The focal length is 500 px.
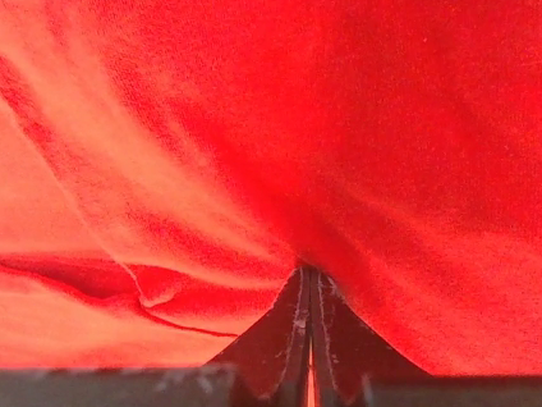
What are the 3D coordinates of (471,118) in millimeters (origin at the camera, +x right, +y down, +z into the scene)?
(40, -17, 96)

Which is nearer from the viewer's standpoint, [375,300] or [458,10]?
[458,10]

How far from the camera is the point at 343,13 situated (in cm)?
9.3

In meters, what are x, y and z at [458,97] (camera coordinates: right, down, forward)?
(0.037, -0.021, 0.095)

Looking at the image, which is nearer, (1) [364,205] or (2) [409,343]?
(1) [364,205]

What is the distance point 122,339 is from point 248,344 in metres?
0.146

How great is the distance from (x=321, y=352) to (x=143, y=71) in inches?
3.01

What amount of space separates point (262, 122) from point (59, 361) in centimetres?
21.1

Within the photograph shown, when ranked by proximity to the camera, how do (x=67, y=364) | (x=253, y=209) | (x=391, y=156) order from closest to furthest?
(x=391, y=156) → (x=253, y=209) → (x=67, y=364)

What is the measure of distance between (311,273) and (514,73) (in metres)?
0.073

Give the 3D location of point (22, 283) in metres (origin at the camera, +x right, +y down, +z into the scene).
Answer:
(-0.102, 0.033, 0.214)

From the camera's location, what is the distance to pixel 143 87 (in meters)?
0.123

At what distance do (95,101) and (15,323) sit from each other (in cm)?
16.4

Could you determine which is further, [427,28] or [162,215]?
[162,215]

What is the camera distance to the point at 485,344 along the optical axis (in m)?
0.136

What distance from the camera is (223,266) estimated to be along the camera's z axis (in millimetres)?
159

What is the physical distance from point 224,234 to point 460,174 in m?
0.071

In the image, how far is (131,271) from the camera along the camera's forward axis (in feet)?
0.587

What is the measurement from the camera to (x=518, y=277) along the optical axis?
0.381ft

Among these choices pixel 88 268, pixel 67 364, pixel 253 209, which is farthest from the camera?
pixel 67 364

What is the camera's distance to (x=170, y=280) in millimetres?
174

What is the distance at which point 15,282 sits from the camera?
21.5cm

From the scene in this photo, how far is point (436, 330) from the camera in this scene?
0.140 meters
